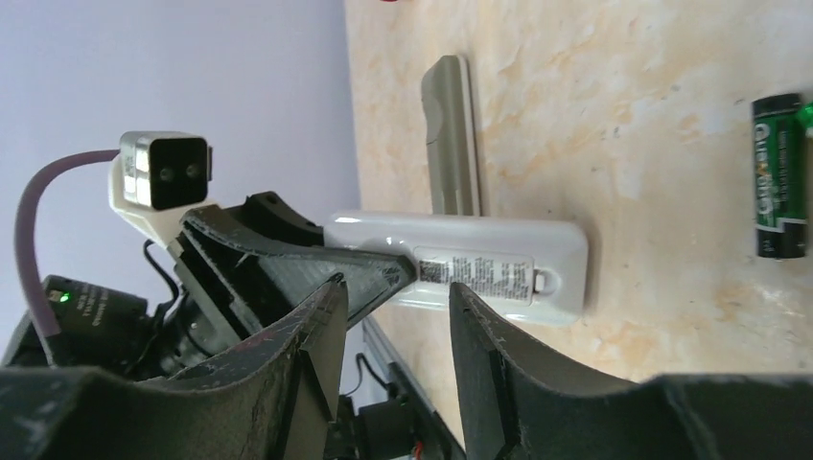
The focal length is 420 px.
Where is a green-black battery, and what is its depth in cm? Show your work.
Position in the image: (780, 141)
Opposite edges: (777, 94), (783, 258)
Span in the image = √((783 − 777)² + (258 − 94)²) = 164 px
Physical span ≈ 4.3 cm
Distance = focal length × physical span ÷ span in the image = 420 × 4.3 ÷ 164 = 11.0 cm
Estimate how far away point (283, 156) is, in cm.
67.6
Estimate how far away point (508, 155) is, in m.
0.244
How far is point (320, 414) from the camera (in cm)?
10.4
